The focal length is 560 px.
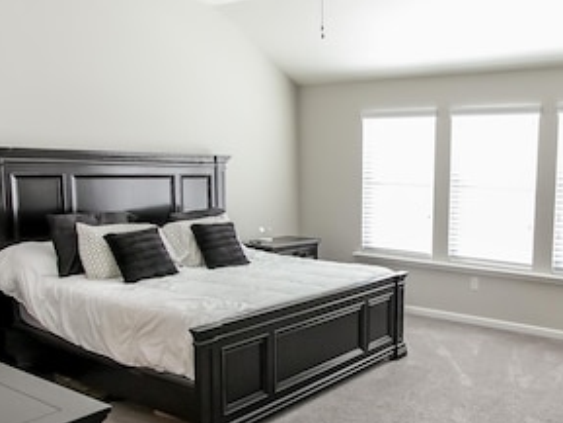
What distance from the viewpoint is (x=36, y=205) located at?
15.3 ft

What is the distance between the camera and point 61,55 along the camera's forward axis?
15.9 feet

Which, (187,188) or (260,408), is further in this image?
(187,188)

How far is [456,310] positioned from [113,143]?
3555mm

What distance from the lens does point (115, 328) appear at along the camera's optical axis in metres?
3.56

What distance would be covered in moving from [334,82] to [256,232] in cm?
190

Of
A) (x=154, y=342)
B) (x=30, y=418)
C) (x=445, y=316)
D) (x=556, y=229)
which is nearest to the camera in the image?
(x=30, y=418)

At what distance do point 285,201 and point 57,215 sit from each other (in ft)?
8.70

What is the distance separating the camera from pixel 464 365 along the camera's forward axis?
13.6 ft

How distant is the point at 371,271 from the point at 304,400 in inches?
46.0

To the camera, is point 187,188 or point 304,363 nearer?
point 304,363

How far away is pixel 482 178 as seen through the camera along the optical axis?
17.1 feet

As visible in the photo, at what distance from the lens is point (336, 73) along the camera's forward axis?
6.11 m

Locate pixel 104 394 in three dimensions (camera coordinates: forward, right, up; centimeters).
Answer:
(397, -112, -122)

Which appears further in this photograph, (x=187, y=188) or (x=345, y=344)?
(x=187, y=188)

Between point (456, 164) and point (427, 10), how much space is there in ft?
5.23

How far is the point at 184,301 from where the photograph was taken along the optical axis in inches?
140

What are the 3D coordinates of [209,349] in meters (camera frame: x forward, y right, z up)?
(3.09, -0.35, -0.74)

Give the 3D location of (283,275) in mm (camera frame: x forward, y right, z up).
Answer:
(4319, 48, -494)

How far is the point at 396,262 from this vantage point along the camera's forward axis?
5940 mm

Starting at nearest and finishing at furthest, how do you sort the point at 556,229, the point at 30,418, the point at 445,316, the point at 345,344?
the point at 30,418 < the point at 345,344 < the point at 556,229 < the point at 445,316

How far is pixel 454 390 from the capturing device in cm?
369

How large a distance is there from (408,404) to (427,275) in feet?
7.70
